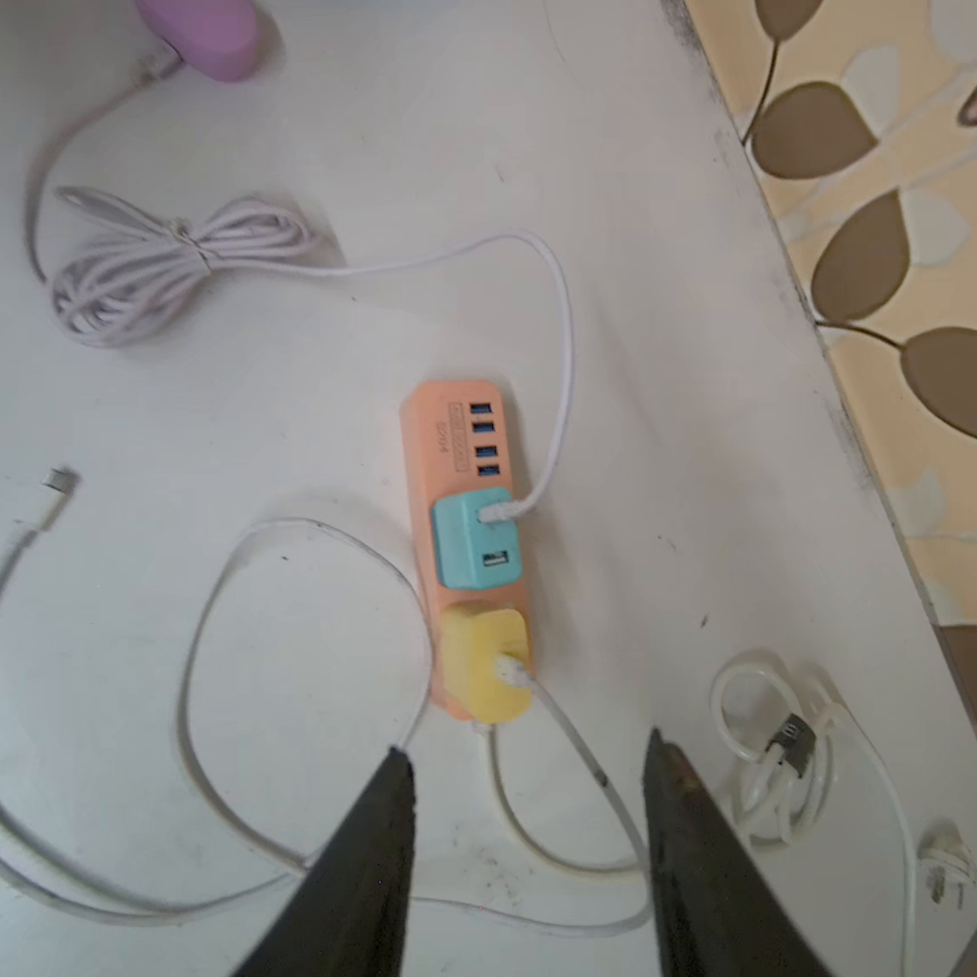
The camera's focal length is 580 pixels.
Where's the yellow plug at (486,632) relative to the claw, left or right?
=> Left
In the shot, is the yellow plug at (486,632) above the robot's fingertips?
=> Yes
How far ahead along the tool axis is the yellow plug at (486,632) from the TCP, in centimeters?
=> Around 14.5 centimeters
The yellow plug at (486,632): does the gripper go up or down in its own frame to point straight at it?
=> Down
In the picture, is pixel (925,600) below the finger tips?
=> No
